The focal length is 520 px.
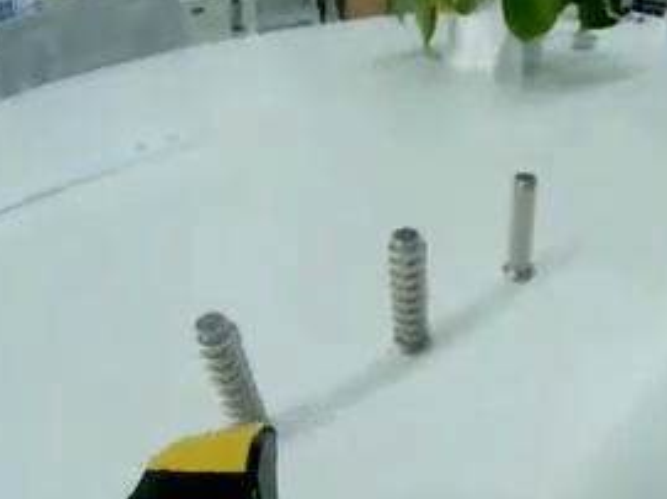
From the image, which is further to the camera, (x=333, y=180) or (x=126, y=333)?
(x=333, y=180)

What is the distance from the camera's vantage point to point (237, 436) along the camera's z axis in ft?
0.365

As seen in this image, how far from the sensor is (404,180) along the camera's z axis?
394 millimetres

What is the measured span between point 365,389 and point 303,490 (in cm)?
5.7

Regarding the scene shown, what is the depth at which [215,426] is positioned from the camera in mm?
214

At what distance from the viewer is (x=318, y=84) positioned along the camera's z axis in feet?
2.196

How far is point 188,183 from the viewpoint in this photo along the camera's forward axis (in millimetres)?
432

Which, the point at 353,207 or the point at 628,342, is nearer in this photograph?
the point at 628,342

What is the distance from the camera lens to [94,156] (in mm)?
519

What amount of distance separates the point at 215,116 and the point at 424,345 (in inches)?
17.35

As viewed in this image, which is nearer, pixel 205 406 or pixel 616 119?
pixel 205 406

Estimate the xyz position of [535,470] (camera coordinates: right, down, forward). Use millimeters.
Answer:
(69, 85, 172)

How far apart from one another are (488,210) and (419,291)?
0.148 m

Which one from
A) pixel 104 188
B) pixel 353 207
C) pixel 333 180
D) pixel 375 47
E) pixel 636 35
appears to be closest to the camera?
pixel 353 207

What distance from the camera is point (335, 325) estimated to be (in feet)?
0.855

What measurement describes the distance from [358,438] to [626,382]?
0.390 ft

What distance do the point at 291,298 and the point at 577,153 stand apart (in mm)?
289

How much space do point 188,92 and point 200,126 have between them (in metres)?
0.185

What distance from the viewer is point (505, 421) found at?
0.195 metres

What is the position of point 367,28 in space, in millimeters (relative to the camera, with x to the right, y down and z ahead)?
(55, -492, 1102)

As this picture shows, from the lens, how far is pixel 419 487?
17.6 centimetres

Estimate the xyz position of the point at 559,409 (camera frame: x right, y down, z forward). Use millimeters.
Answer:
(89, 68, 194)

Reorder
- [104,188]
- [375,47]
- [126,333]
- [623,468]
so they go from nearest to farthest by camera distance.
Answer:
[623,468], [126,333], [104,188], [375,47]
